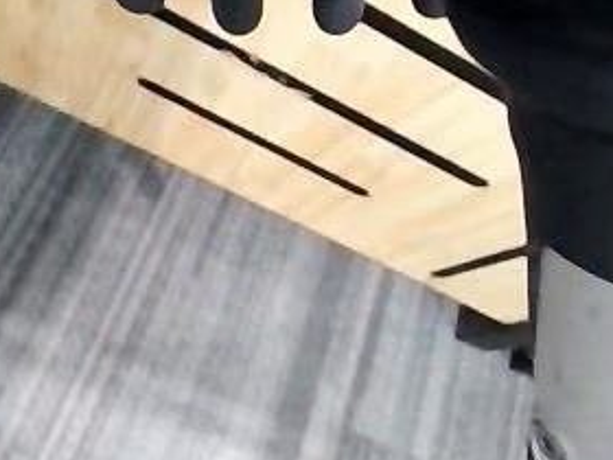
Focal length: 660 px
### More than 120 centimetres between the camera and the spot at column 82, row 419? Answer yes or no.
No.

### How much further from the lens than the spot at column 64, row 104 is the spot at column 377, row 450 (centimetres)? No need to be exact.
18

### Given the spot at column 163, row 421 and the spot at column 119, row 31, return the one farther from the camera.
spot at column 163, row 421

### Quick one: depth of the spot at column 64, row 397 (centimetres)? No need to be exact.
64

